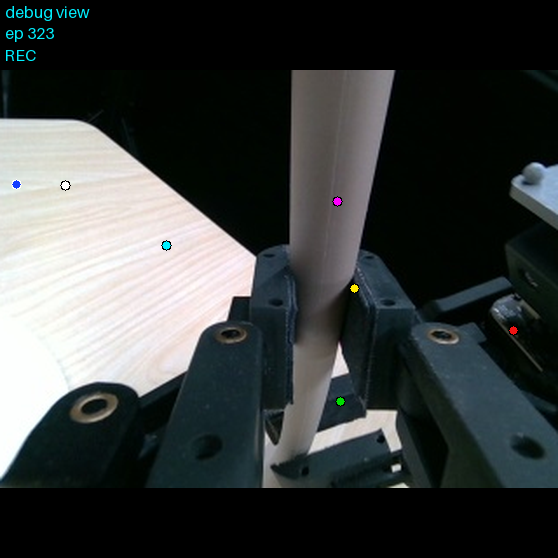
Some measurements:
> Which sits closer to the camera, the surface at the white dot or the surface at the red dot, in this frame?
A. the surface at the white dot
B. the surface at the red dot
B
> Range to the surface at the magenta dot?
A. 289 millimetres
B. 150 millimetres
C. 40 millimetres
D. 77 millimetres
D
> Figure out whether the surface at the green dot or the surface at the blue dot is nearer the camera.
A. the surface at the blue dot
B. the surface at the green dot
B
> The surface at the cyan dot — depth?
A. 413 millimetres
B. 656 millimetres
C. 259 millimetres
A
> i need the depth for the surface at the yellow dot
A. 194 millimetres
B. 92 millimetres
B
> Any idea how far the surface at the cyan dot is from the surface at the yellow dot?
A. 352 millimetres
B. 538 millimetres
A
